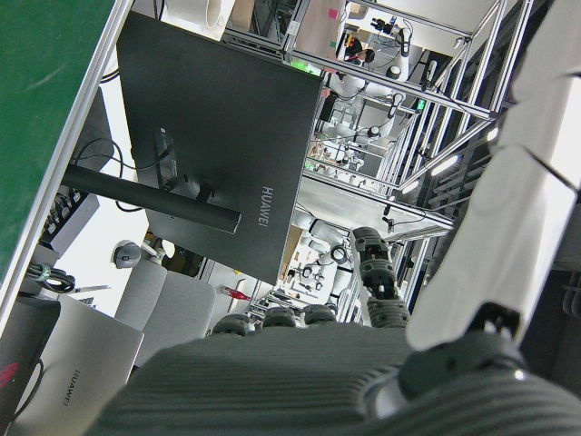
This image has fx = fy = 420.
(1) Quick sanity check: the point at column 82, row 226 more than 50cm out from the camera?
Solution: Yes
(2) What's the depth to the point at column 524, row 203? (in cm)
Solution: Estimated at 7.5cm.
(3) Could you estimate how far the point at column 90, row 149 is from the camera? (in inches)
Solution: Somewhere near 31.2in.
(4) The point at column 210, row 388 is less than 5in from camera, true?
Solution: Yes
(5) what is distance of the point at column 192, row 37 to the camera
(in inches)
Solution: 22.5in.
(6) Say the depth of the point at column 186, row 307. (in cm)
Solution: The point at column 186, row 307 sits about 185.7cm away.
